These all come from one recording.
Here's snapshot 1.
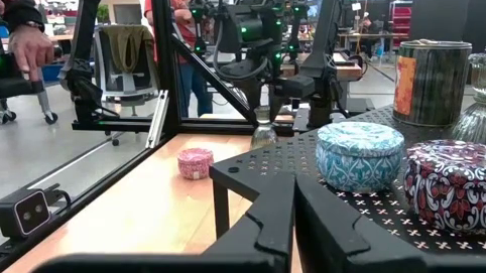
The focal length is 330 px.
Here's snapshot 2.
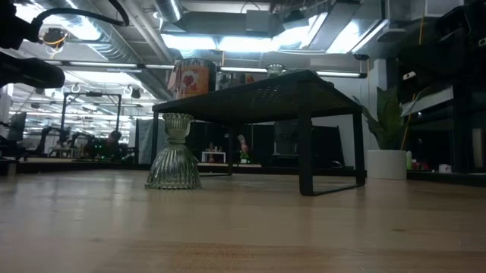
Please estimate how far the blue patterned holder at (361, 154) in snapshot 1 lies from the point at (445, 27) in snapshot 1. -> My estimate is 255.4 cm.
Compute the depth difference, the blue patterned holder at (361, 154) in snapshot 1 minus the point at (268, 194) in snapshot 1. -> The blue patterned holder at (361, 154) in snapshot 1 is farther by 12.0 cm.
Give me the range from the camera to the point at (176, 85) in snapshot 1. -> Looks like 77.6 cm.
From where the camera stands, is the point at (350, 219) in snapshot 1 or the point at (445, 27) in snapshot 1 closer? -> It looks like the point at (350, 219) in snapshot 1 is nearer.
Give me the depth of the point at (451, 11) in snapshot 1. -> Depth: 216.3 cm.
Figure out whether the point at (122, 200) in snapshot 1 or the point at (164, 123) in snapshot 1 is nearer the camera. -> Going with the point at (122, 200) in snapshot 1.
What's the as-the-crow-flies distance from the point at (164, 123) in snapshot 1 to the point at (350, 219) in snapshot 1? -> Approximately 76.5 cm.
